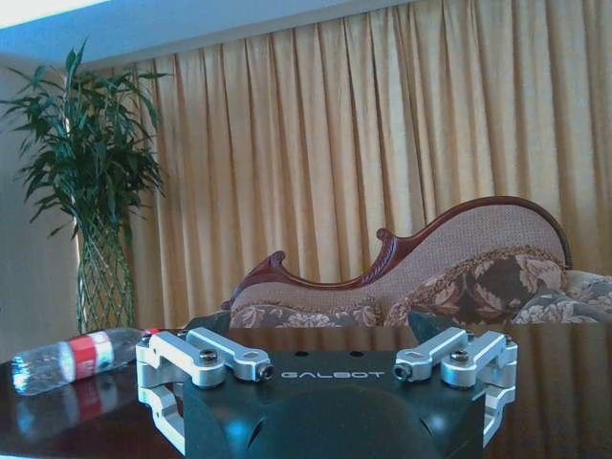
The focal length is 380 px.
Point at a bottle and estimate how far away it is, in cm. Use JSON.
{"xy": [43, 368], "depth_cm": 51.8}
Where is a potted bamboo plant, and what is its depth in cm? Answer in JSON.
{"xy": [88, 155], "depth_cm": 200.8}
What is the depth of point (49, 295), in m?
2.661
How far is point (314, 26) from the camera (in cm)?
246.3
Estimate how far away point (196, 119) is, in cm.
268.5
